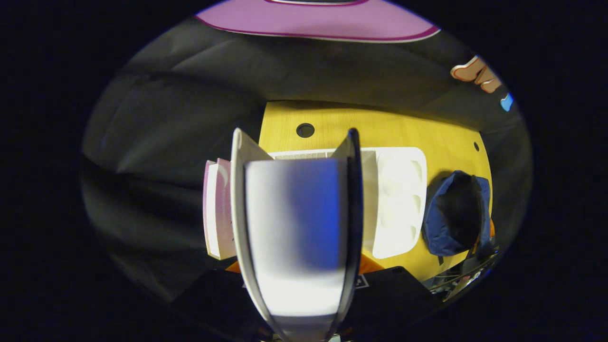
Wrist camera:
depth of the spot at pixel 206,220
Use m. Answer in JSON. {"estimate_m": 0.161}
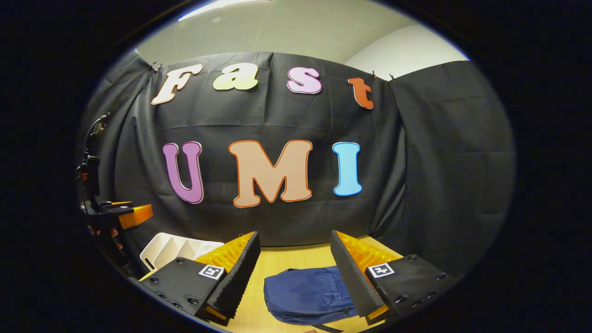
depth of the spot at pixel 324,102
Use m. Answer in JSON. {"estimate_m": 0.652}
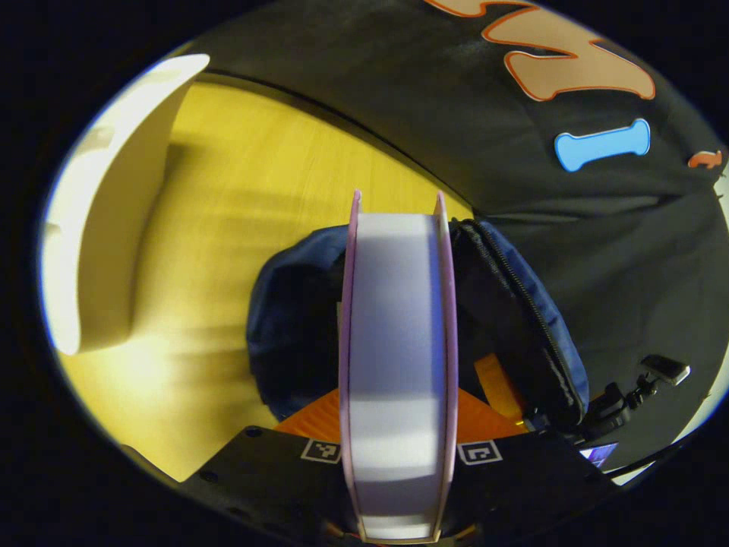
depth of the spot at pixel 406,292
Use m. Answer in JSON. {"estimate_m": 0.080}
